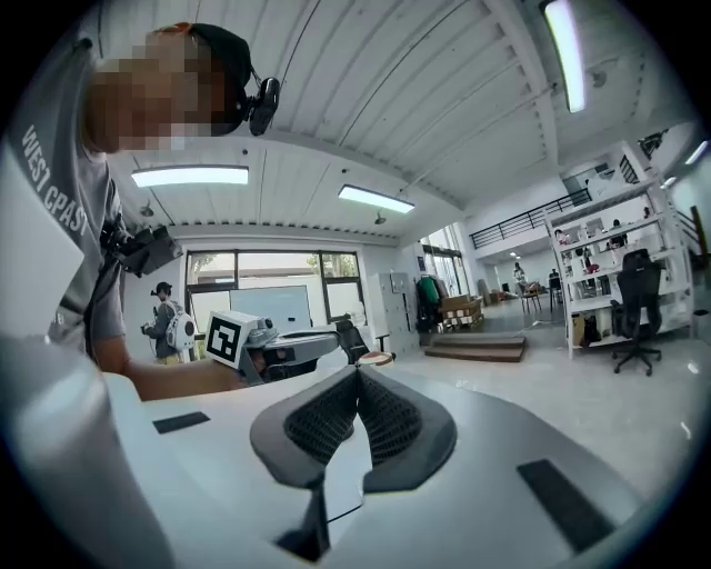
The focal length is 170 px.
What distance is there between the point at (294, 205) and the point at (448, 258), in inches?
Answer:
Straight line: 204.8 inches.
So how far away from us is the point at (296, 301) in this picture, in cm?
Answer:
257.4 centimeters or so.
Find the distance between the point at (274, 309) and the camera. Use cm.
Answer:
Around 238.0 centimeters.
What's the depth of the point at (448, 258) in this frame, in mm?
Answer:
It's roughly 5475 millimeters from the lens.
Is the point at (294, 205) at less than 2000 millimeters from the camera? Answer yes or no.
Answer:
no
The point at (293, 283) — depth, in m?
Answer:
3.282 meters.
